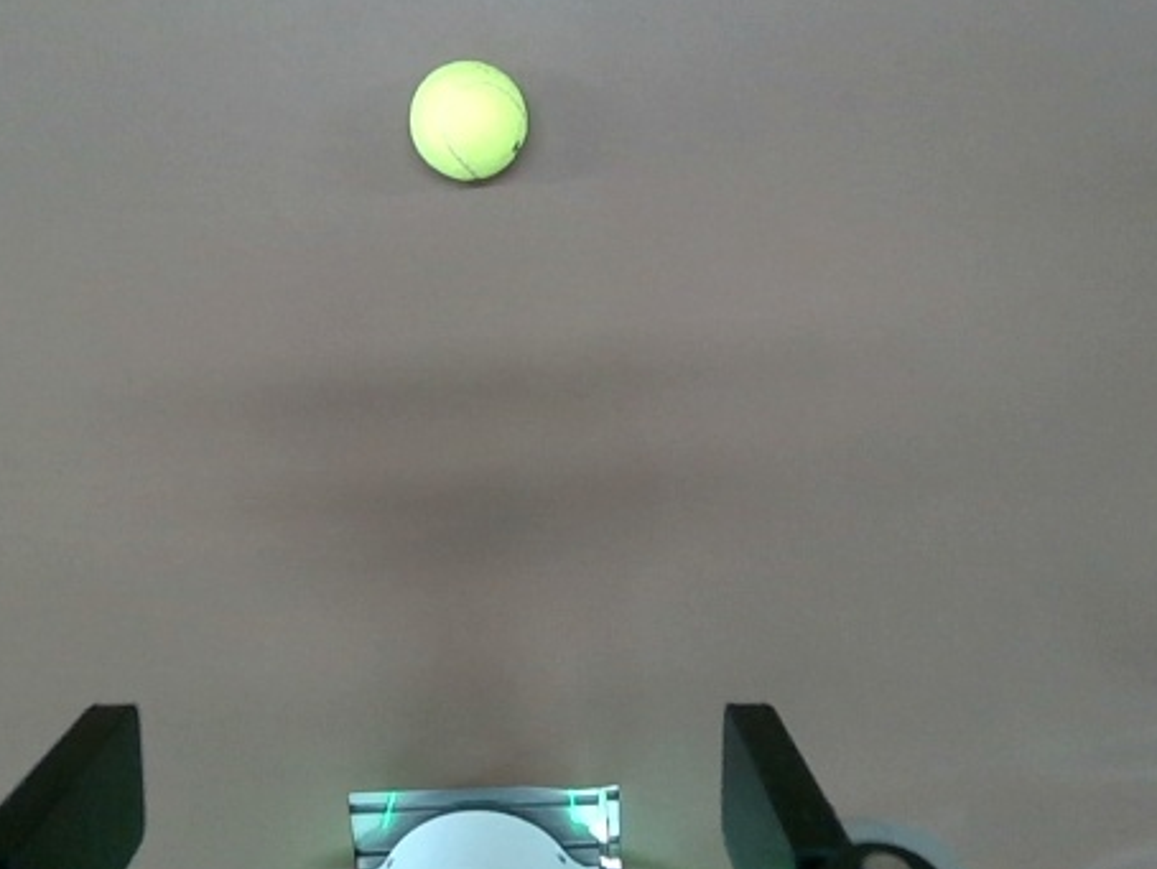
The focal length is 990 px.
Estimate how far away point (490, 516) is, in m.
0.649
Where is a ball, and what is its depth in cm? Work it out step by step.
Location: (470, 118)
Opposite edges: (468, 62), (468, 179)
Size in the image = 179 - 62 = 117 px
Real size ≈ 6.4 cm
Depth = focal length * real size / size in the image = 990 * 6.4 / 117 = 54.2 cm
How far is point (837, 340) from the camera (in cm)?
61.7
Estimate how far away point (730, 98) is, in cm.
58.2
